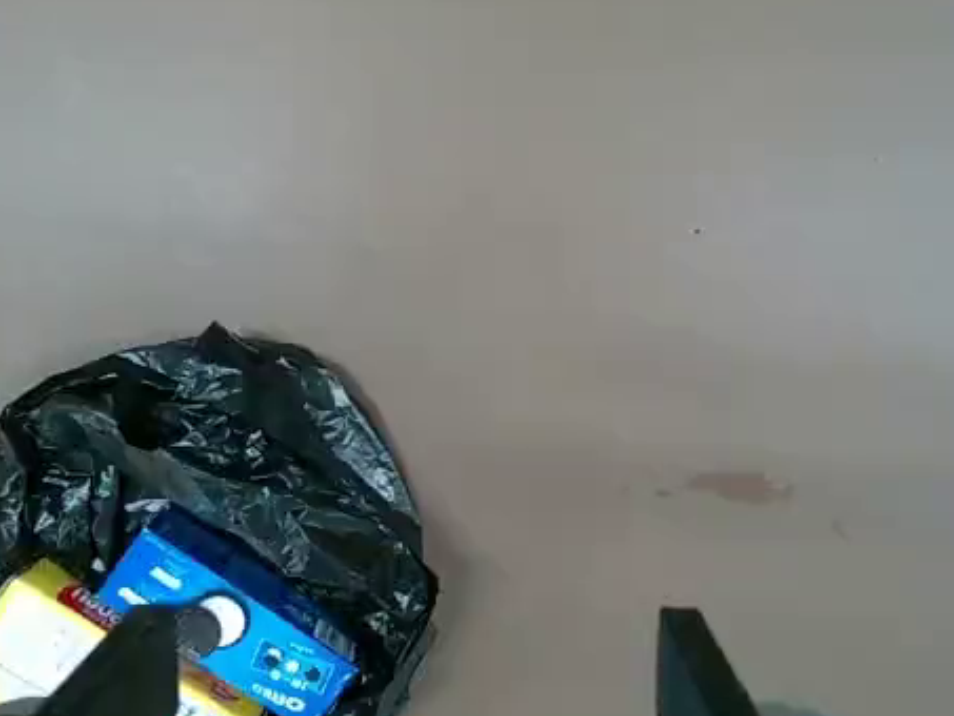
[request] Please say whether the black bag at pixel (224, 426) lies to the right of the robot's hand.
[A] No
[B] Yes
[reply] A
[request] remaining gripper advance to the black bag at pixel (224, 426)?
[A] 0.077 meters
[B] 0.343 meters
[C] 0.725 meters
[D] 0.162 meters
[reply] B
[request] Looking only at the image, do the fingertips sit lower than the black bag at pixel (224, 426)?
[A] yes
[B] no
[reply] A
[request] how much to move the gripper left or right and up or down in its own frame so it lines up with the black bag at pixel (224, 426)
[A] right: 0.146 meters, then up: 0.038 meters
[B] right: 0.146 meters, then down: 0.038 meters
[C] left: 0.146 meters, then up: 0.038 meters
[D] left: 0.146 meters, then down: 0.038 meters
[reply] D
